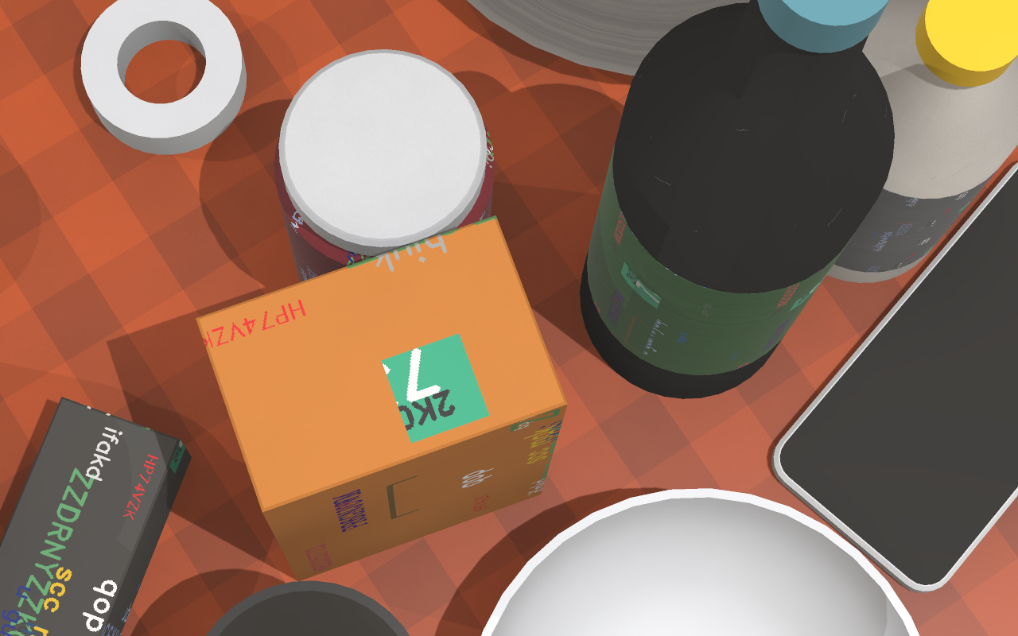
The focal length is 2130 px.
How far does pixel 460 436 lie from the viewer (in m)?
0.59

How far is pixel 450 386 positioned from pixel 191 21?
23.7 centimetres

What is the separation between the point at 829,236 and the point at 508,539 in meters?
0.21

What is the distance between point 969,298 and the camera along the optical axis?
2.519 feet

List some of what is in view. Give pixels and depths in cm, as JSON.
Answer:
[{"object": "jar", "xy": [379, 160], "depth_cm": 64.4}]

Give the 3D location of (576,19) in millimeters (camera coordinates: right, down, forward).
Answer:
(25, -110, 781)

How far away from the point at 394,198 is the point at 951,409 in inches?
9.24

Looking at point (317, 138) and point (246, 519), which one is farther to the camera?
point (246, 519)

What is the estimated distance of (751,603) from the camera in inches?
28.96

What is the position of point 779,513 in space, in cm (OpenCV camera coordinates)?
(8.9, 6.4, 70.1)

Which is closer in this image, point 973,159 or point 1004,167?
point 973,159

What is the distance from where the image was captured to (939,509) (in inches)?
29.48

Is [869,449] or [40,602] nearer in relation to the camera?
[40,602]

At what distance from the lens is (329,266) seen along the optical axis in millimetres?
668

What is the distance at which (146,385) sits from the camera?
75.9 cm

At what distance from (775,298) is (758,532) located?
11.7 centimetres

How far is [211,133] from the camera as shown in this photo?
77.5 centimetres

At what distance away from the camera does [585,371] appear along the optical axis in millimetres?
765
